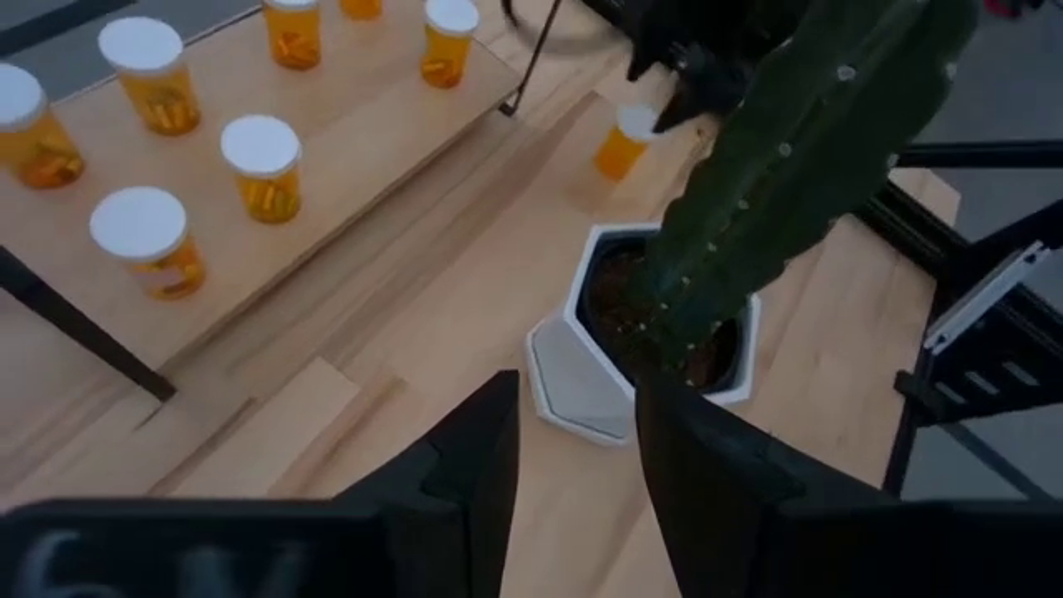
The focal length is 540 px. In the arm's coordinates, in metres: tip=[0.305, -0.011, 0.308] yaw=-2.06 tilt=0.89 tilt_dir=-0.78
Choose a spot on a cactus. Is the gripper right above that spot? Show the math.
Cactus: pixel (847, 93)
Spot straight below the gripper: (398, 533)
Error right in the picture ≈ 0.099 m
Error up in the picture ≈ 0.116 m
Picture right, in the arm's axes = (cos(yaw), sin(yaw)) = (cos(-2.06), sin(-2.06)) = (-0.470, -0.883)
Picture up, in the arm's axes = (-sin(yaw), cos(yaw)) = (0.883, -0.470)
Move = error right * picture right + error up * picture up = 0.099 * (-0.470, -0.883) + 0.116 * (0.883, -0.470) = (0.056, -0.142) m
Goal = tip + move = (0.305, -0.011) + (0.056, -0.142) = (0.361, -0.153) m
Length of the move = sqrt(0.056^2 + (-0.142)^2) = 0.153 m
Lined up (within 0.02 m)? 0.153 >= 0.02, so no
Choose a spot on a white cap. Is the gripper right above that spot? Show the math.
White cap: pixel (138, 223)
Spot straight below the gripper: (398, 533)
Error right in the picture ≈ -0.172 m
Error up in the picture ≈ 0.143 m
Picture right, in the arm's axes = (cos(yaw), sin(yaw)) = (cos(-2.06), sin(-2.06)) = (-0.470, -0.883)
Picture up, in the arm's axes = (-sin(yaw), cos(yaw)) = (0.883, -0.470)
Move = error right * picture right + error up * picture up = -0.172 * (-0.470, -0.883) + 0.143 * (0.883, -0.470) = (0.207, 0.085) m
Goal = tip + move = (0.305, -0.011) + (0.207, 0.085) = (0.512, 0.074) m
Length of the move = sqrt(0.207^2 + 0.085^2) = 0.224 m
Lined up (within 0.02 m)? 0.224 >= 0.02, so no
